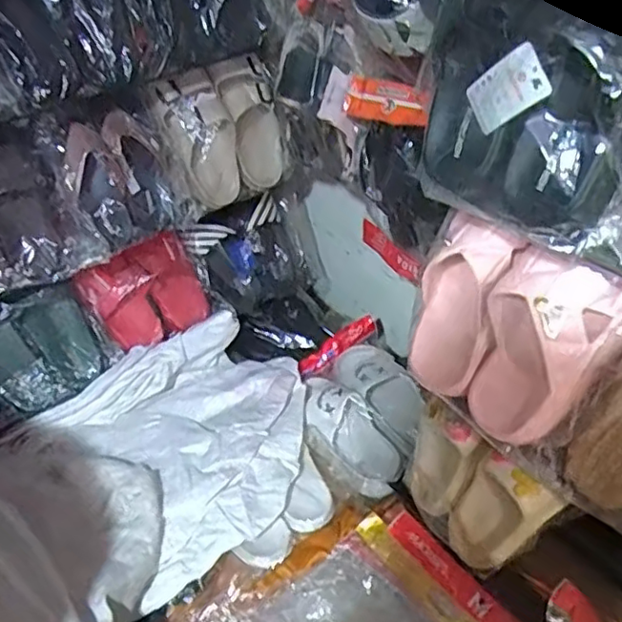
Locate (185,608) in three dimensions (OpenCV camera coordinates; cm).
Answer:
(-17.1, 40.5, 84.6)

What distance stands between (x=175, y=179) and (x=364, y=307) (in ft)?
1.929

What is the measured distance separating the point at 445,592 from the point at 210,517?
34.2 cm

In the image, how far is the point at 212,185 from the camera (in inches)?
41.25

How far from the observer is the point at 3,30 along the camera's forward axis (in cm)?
75.0

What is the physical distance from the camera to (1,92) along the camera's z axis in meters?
0.789

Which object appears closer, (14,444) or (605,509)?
(605,509)

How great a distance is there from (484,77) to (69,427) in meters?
0.867

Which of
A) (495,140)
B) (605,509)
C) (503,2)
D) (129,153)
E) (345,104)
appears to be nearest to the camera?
(503,2)

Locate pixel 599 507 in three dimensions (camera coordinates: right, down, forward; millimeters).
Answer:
(268, 182, 578)

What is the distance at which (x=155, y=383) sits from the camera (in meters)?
1.080

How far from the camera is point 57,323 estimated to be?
3.412 ft

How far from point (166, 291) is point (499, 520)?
26.32 inches

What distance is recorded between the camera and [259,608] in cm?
81.0

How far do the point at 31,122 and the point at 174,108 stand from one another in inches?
8.69

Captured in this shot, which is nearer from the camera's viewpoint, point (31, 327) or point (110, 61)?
point (110, 61)

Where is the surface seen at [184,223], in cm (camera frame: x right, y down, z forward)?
(-21.3, -14.7, 104.6)

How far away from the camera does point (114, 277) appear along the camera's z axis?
104.1cm

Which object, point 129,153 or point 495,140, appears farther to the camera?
point 129,153

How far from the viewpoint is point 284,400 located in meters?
1.062

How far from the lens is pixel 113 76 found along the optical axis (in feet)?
2.872

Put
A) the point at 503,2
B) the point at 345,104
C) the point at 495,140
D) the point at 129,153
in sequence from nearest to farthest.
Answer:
the point at 503,2 < the point at 495,140 < the point at 345,104 < the point at 129,153

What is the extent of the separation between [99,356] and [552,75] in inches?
34.07
